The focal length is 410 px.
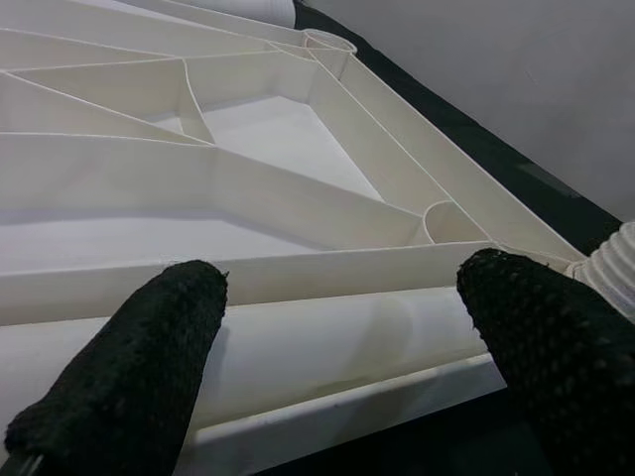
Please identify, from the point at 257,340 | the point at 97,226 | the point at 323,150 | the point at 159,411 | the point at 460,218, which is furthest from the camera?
the point at 323,150

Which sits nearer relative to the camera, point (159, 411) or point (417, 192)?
point (159, 411)

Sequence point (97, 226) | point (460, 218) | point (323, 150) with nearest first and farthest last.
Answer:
point (97, 226) < point (460, 218) < point (323, 150)

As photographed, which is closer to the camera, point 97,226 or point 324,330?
point 324,330

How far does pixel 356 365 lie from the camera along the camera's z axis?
11.8 cm

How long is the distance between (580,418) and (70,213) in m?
0.169

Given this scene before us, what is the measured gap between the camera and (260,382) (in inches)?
4.04

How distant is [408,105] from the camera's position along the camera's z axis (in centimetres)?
28.8

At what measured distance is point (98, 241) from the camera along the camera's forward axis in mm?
152

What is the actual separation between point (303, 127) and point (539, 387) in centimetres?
25.7

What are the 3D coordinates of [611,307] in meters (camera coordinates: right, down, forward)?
(0.050, 0.012, 0.071)

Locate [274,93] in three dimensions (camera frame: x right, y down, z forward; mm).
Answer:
(-38, -112, 316)

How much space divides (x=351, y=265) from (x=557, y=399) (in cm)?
9.0

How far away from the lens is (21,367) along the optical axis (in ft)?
0.272

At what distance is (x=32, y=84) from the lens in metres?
0.170

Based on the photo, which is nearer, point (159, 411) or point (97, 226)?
point (159, 411)

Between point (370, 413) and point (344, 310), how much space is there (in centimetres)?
3.1

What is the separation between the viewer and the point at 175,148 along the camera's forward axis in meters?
0.172

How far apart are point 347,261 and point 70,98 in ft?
0.441

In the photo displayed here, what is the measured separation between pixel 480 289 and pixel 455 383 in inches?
2.25

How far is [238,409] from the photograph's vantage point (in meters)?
0.099

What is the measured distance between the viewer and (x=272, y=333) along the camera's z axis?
0.366 feet

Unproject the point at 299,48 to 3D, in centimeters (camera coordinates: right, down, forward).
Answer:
(-1.9, -15.3, 32.6)
